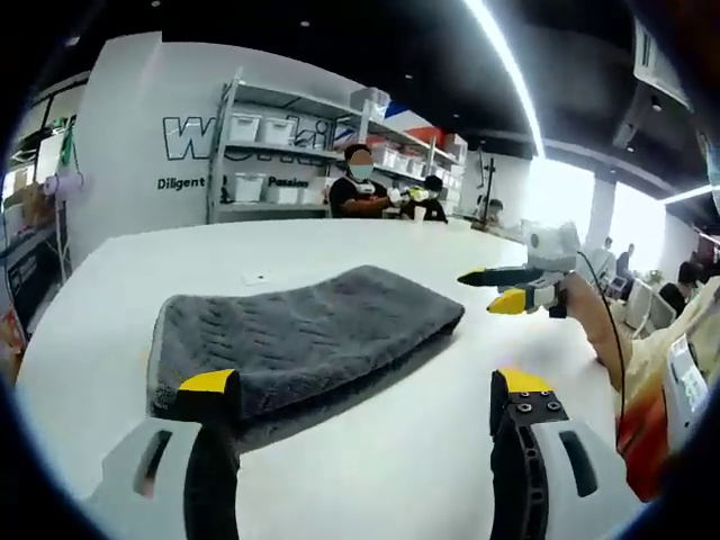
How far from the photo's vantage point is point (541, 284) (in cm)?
23.5

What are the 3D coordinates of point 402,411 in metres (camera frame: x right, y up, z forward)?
(0.033, -0.123, 0.181)

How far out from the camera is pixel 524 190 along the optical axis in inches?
189.74

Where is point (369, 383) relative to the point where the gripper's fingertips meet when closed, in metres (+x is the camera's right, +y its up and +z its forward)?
(0.008, -0.058, 0.088)

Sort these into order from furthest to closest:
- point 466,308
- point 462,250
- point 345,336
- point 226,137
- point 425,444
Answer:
point 226,137
point 462,250
point 466,308
point 345,336
point 425,444

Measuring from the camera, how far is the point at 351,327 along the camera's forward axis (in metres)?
0.255

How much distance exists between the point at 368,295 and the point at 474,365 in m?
0.166

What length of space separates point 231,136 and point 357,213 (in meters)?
1.261

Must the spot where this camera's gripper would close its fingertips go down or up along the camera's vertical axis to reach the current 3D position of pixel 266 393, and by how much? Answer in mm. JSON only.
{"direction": "down", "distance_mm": 32}

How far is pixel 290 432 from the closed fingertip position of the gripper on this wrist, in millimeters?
93

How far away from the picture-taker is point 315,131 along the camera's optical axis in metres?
2.637

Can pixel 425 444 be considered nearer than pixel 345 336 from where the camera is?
Yes

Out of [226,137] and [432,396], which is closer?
[432,396]

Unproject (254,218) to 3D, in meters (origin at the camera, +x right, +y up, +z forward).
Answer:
(-1.227, 0.576, 2.437)

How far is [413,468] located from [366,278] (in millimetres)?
264

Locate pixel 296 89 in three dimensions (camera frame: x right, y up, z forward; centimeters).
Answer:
(-82.3, 219.4, 219.8)

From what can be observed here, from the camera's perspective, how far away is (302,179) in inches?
108.36

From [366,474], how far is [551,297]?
273mm

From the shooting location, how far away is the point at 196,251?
486 millimetres

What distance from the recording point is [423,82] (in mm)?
2688

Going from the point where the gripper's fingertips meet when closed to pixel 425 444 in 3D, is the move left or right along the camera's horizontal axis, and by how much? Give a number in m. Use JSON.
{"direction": "right", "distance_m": 0.051}

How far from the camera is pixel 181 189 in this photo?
1769 millimetres

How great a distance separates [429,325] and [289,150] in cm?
215.7

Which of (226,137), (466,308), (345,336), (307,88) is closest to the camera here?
(345,336)

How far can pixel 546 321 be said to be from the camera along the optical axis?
370 millimetres

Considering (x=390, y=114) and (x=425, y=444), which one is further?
(x=390, y=114)

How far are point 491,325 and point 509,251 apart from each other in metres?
0.954
